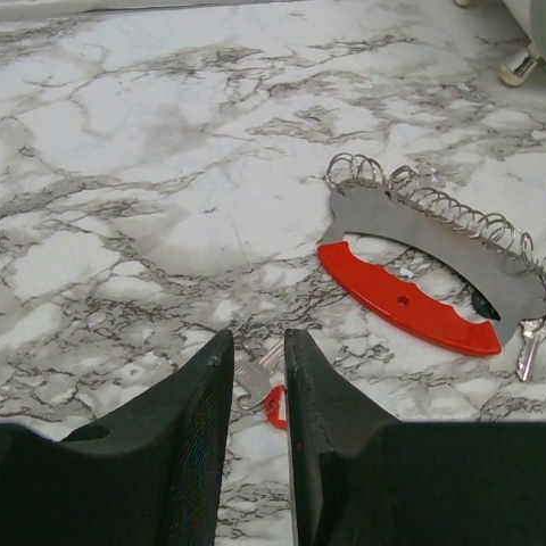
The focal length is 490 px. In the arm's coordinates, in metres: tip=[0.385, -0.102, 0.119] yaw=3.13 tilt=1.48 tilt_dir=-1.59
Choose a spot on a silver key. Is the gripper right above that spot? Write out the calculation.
Silver key: at (542, 329)
Spot straight below the gripper: (246, 443)
Offset right in the image ≈ 0.170 m
Offset up in the image ≈ 0.068 m
Image right, in the arm's axes = (cos(yaw), sin(yaw)) = (cos(3.13), sin(3.13)) = (-1.000, 0.012)
Image up, in the arm's axes = (-sin(yaw), cos(yaw)) = (-0.012, -1.000)
Move = offset right × image right + offset up × image up = 0.170 × (-1.000, 0.012) + 0.068 × (-0.012, -1.000) = (-0.171, -0.066) m
Goal = tip + move = (0.385, -0.102) + (-0.171, -0.066) = (0.214, -0.168) m
Length of the move = √((-0.171)² + (-0.066)²) = 0.183 m
Lined up (within 0.02 m)? 0.183 ≥ 0.02, so no
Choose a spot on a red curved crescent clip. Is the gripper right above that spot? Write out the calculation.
Red curved crescent clip: at (390, 296)
Spot straight below the gripper: (246, 443)
Offset right in the image ≈ 0.080 m
Offset up in the image ≈ 0.084 m
Image right, in the arm's axes = (cos(yaw), sin(yaw)) = (cos(3.13), sin(3.13)) = (-1.000, 0.012)
Image up, in the arm's axes = (-sin(yaw), cos(yaw)) = (-0.012, -1.000)
Move = offset right × image right + offset up × image up = 0.080 × (-1.000, 0.012) + 0.084 × (-0.012, -1.000) = (-0.081, -0.083) m
Goal = tip + move = (0.385, -0.102) + (-0.081, -0.083) = (0.304, -0.185) m
Length of the move = √((-0.081)² + (-0.083)²) = 0.116 m
Lined up (within 0.02 m)? 0.116 ≥ 0.02, so no
